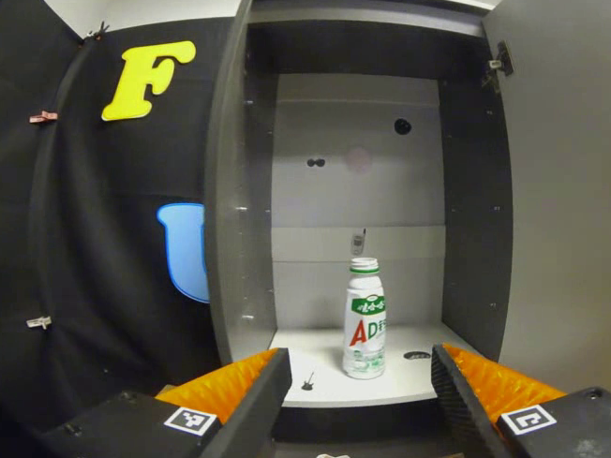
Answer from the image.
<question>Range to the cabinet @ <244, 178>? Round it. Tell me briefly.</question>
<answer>In this image, the depth of the cabinet @ <244, 178> is roughly 15 in.</answer>
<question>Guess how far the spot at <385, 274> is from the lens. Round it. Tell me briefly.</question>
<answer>Relative to the camera, the spot at <385, 274> sits at a depth of 23 in.</answer>
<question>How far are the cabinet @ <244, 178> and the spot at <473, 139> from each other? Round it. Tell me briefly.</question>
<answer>The estimated distance from the spot at <473, 139> to the cabinet @ <244, 178> is 14 in.</answer>
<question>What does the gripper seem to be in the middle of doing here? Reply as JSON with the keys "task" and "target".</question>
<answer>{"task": "reaching into an open cabinet, perhaps to pick up or having just placed an item", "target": "white bottle"}</answer>
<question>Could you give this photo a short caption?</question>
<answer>Gripper facing a bottle in an open cabinet</answer>
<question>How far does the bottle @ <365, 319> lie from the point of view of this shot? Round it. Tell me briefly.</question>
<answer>Looking through the camera, the bottle @ <365, 319> is about 14 in away.</answer>
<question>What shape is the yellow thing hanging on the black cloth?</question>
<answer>It is shaped like a capital letter F.</answer>
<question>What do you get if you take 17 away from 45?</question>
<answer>28</answer>
